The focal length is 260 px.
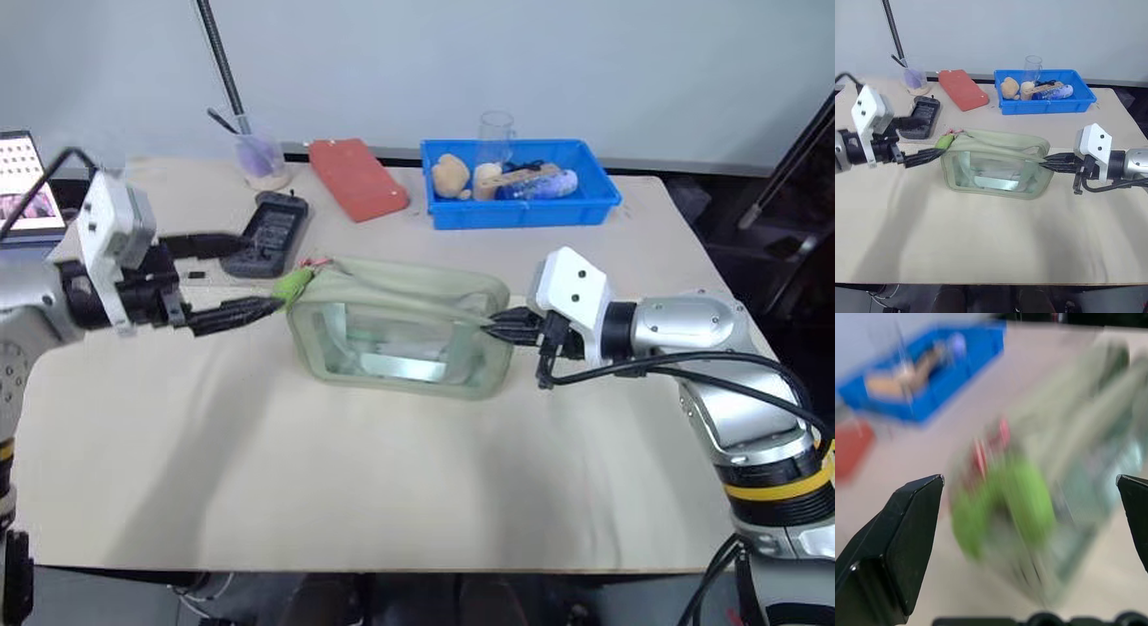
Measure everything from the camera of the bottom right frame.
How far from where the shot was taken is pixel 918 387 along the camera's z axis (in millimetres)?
559

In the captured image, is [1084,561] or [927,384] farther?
[927,384]

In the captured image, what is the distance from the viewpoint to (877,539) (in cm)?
6.3

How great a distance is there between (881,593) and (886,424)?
0.505 metres

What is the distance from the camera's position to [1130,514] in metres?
0.094

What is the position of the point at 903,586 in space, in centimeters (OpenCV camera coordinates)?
(-2.3, 3.0, 6.7)

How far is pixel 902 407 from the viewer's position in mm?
460

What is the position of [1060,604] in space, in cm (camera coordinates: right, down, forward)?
(6.2, 12.3, 22.7)

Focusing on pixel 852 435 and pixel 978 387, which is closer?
pixel 852 435

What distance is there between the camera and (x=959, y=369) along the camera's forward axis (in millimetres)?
516

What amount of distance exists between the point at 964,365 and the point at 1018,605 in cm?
45.4

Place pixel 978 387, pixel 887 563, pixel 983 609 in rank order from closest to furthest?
pixel 887 563 → pixel 983 609 → pixel 978 387

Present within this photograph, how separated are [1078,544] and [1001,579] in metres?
0.086

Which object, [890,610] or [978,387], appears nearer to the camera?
[890,610]

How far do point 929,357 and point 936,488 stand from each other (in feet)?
1.893

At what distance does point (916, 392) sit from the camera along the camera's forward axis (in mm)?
561

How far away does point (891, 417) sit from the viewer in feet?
1.691

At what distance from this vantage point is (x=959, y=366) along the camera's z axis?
51.2cm

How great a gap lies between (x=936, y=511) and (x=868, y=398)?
0.468 metres

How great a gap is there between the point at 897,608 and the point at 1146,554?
7.8cm

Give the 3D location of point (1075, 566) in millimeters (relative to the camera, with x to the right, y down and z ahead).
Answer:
(81, 94, 242)

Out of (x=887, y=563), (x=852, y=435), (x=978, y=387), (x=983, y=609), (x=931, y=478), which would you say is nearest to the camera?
(x=887, y=563)

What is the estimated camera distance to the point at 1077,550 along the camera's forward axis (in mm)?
229
